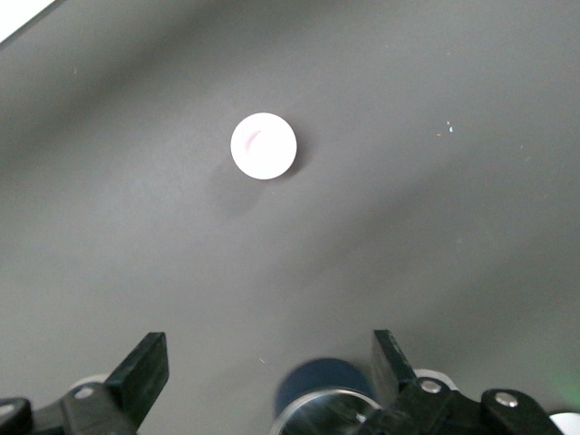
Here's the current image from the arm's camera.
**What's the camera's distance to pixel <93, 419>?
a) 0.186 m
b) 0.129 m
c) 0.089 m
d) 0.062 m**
c) 0.089 m

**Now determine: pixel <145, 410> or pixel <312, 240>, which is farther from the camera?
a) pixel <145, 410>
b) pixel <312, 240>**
b) pixel <312, 240>

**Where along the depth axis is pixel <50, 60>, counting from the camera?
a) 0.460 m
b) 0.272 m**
a) 0.460 m

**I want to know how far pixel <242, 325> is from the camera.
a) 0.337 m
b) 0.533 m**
b) 0.533 m

